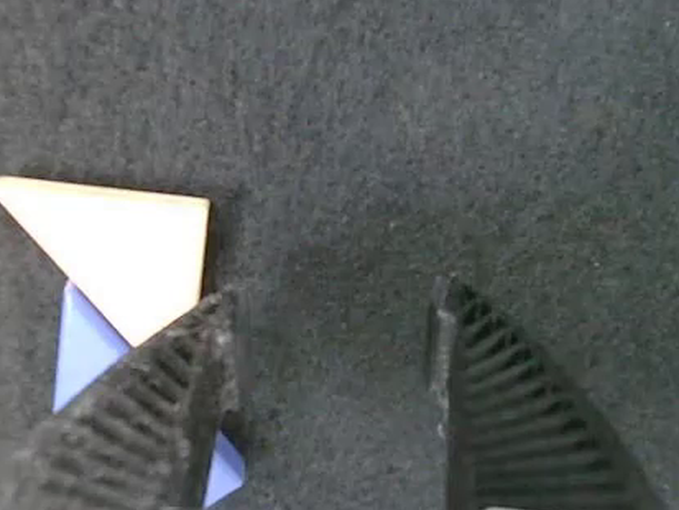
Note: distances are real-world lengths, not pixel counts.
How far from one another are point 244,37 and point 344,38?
0.054ft

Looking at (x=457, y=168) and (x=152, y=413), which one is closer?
(x=152, y=413)

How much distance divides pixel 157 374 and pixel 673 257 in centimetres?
9.4

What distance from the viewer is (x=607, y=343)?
0.144 metres

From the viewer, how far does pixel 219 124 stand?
12.4 centimetres

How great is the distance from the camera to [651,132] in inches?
5.20

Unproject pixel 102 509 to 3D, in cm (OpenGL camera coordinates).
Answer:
(-2.8, -2.9, -8.8)

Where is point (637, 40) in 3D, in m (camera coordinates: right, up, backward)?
(0.050, 0.036, -0.127)

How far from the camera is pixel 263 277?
133mm

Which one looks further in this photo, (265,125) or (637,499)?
(265,125)

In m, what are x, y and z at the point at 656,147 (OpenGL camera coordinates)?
(0.055, 0.019, -0.133)

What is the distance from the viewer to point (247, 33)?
0.394ft

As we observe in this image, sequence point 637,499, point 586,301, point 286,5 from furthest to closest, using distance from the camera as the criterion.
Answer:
point 586,301 > point 286,5 > point 637,499

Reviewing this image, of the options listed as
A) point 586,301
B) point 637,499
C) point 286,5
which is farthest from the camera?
point 586,301

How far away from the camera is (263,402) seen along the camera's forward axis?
14.1 centimetres

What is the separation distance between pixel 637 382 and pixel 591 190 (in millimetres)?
40

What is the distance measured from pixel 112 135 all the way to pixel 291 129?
3.0 cm

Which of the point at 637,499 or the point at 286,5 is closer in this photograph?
the point at 637,499

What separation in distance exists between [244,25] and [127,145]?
0.028 m

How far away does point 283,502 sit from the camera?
148 millimetres

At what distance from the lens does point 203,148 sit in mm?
125

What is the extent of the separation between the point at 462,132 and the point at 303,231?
3.2cm

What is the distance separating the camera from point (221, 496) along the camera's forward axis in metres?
0.136
